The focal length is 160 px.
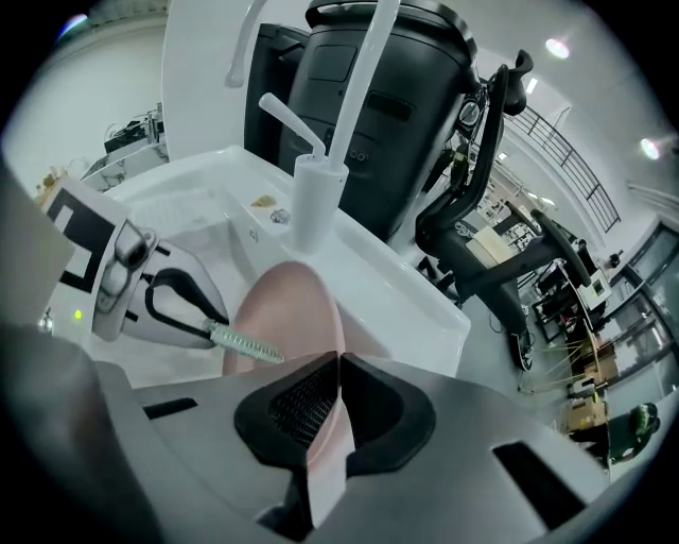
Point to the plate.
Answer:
(288, 302)

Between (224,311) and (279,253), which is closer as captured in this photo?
(224,311)

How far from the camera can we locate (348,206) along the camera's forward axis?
535mm

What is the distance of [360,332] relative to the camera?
6.97 inches

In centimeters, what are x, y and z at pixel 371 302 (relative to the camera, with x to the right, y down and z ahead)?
(3.8, 3.7, 19.7)

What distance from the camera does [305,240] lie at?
0.199 meters

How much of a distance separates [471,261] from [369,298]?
471mm

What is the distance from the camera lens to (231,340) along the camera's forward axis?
0.465 ft

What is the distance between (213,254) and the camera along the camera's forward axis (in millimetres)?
286

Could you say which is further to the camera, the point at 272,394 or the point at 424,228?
the point at 424,228

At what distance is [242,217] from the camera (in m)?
0.253

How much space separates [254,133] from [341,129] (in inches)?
26.44

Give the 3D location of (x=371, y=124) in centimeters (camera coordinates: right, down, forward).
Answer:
(8.3, -40.2, 34.0)

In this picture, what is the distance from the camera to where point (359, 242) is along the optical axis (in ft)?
0.766

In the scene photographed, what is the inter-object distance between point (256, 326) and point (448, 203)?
0.704m

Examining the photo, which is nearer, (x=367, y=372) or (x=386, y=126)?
(x=367, y=372)

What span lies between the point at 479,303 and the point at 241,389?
1563 millimetres

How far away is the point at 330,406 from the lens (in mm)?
94
